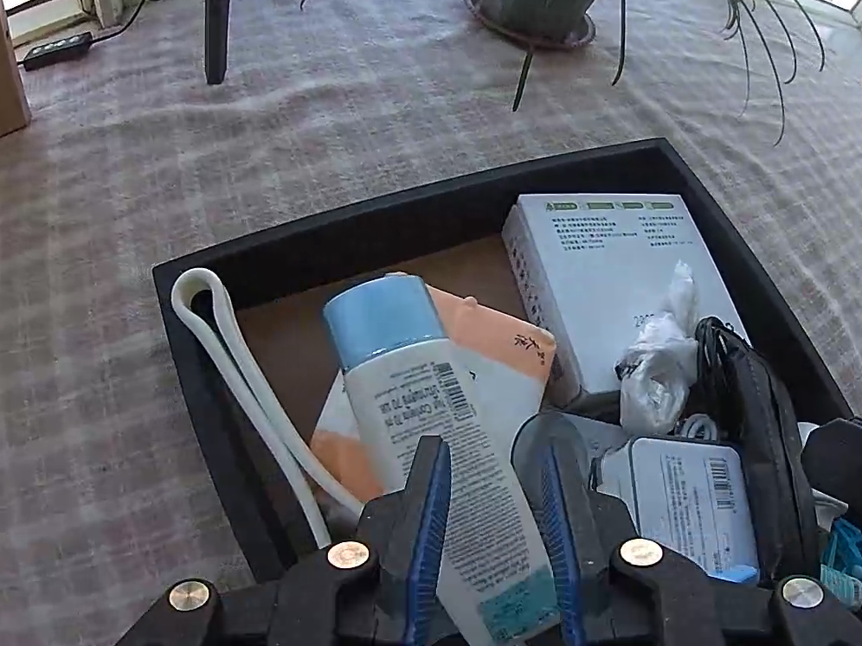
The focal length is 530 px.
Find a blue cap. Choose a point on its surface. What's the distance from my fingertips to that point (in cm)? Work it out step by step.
Where the fingertips would meet: pixel (498, 450), depth ~ 13.1 cm
Blue cap: pixel (376, 316), depth ~ 17.8 cm
Ahead = object depth - fingertip depth = 17.8 - 13.1 = 4.7 cm
Right of the fingertips ~ -4.2 cm
Down from the fingertips ~ -3.3 cm
Straight-line distance = sqrt(ahead**2 + right**2 + down**2) = sqrt(4.7**2 + (-4.2)**2 + (-3.3)**2) = 7.1 cm
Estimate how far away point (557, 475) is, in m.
0.107
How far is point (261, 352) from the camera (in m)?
0.231
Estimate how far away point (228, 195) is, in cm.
26.6
